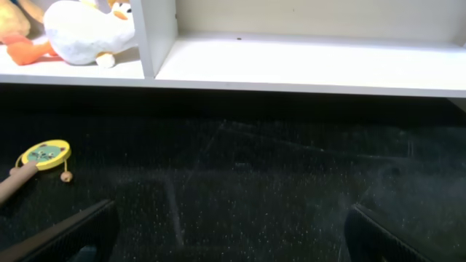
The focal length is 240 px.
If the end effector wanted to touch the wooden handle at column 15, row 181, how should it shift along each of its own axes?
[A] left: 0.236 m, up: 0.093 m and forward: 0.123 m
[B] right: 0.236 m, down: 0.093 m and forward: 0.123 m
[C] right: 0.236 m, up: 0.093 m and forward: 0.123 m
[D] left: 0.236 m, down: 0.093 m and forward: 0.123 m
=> D
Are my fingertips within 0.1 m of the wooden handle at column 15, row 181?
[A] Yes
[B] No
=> B
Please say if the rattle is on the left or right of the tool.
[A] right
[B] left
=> B
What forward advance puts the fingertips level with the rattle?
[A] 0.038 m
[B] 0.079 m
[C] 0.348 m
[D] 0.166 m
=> D
